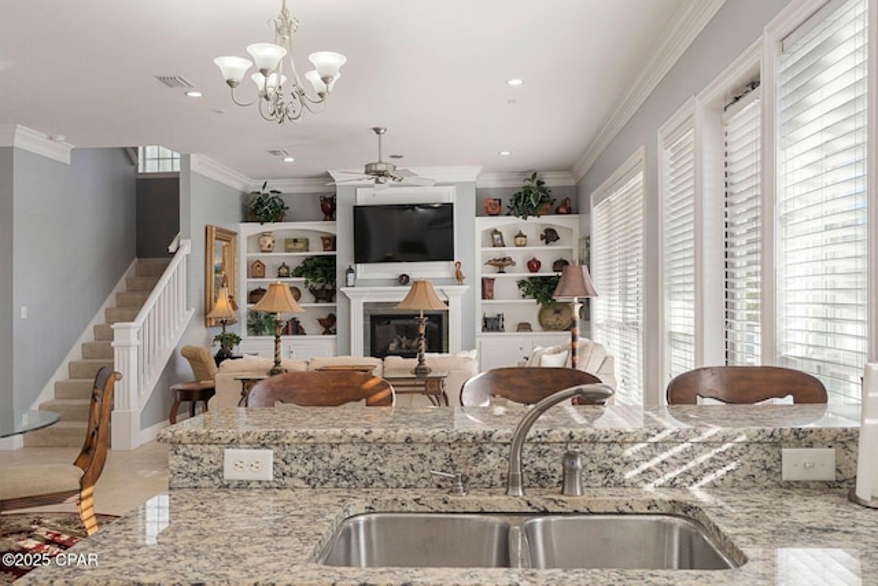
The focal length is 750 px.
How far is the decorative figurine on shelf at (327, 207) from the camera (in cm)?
941.4
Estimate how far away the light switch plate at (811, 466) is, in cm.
150.5
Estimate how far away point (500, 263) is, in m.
9.34
